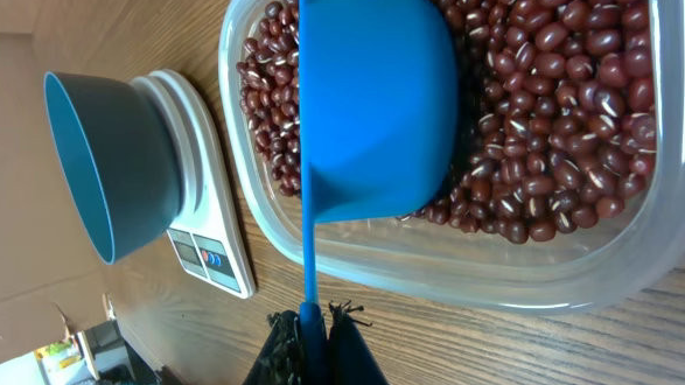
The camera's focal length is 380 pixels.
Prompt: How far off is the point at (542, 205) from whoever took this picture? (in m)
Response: 0.110

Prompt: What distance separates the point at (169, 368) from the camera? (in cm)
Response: 69.3

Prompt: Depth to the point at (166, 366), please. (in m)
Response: 0.714

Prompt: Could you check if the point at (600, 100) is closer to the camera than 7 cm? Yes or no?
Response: no

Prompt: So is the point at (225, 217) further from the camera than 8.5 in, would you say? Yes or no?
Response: yes

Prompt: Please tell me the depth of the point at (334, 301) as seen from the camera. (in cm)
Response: 27.6

